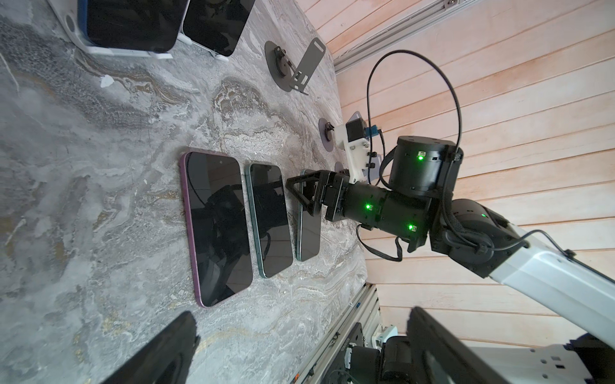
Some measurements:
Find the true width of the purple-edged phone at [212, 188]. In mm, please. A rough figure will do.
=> approx. 68 mm
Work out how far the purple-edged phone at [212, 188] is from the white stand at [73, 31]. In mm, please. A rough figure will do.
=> approx. 143 mm
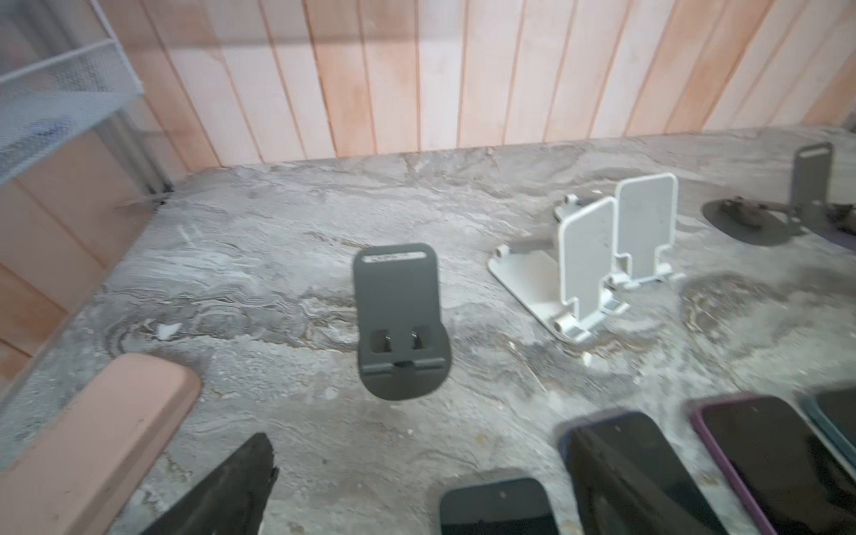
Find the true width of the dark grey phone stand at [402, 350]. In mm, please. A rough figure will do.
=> approx. 57 mm
